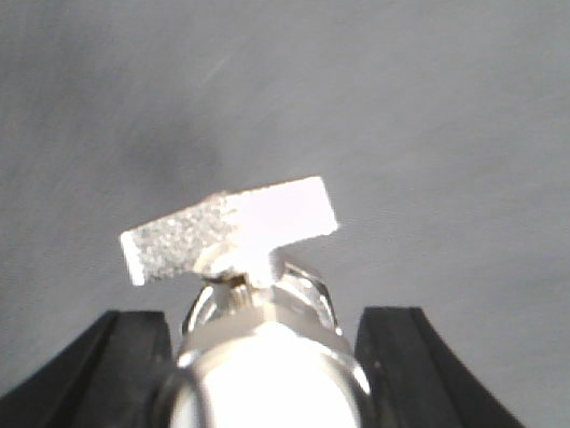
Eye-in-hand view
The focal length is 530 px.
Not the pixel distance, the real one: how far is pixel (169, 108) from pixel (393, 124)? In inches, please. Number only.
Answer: 4.0
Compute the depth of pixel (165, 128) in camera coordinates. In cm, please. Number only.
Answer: 23.9
